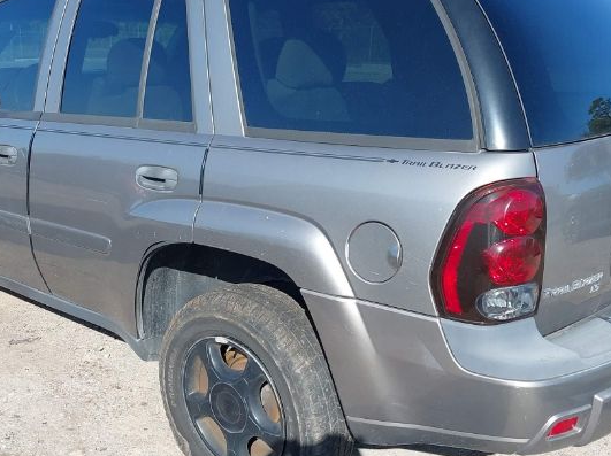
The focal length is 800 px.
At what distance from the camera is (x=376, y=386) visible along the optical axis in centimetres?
252

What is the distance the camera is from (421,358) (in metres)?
2.39

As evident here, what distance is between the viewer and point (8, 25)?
3.85 metres

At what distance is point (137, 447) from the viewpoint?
3.29m

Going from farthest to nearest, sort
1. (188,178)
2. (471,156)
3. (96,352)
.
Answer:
1. (96,352)
2. (188,178)
3. (471,156)

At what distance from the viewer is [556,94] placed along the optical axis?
2463 millimetres

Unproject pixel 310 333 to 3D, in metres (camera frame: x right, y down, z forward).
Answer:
(0.01, 0.35, 2.69)

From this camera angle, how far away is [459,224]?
227 centimetres

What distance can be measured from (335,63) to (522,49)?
1.94 ft

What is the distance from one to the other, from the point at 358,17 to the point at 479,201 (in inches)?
30.4

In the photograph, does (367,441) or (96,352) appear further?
(96,352)

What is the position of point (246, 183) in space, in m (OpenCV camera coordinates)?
(-0.20, -0.15, 2.68)

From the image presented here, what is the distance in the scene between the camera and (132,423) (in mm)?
3485

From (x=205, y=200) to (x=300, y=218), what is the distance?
0.42 metres

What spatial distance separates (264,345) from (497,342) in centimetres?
77

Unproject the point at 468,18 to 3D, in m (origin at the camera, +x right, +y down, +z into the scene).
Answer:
(0.48, -0.62, 2.37)

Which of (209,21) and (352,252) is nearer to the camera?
(352,252)

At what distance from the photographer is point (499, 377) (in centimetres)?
230

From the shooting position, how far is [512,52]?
238 cm

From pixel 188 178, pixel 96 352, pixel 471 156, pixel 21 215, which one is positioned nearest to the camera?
pixel 471 156

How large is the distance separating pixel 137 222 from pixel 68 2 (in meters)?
1.18

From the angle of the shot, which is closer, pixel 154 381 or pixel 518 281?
pixel 518 281

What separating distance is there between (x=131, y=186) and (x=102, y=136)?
32 cm
